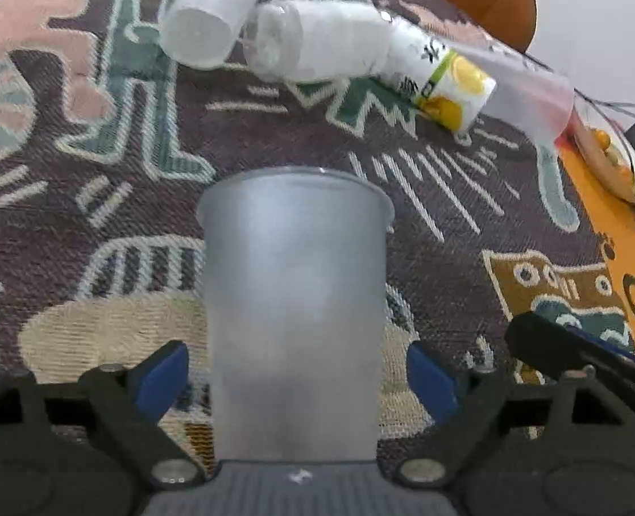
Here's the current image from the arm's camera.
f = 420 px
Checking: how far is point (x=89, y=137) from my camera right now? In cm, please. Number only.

20.7

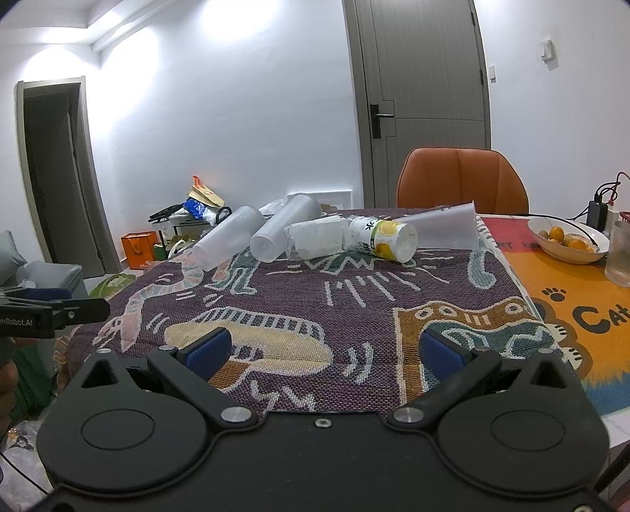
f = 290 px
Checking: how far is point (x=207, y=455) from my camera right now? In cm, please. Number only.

4.2

